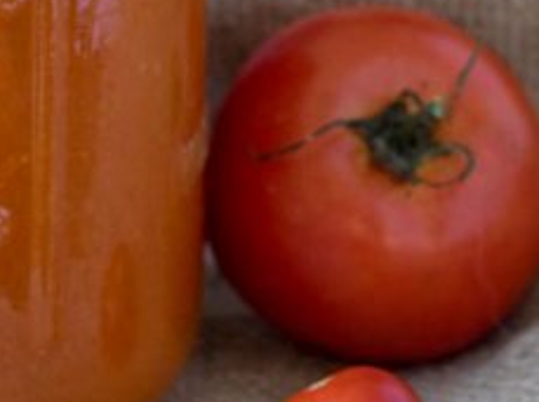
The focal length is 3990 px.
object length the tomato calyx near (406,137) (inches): 1.4
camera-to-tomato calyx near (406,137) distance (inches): 26.8
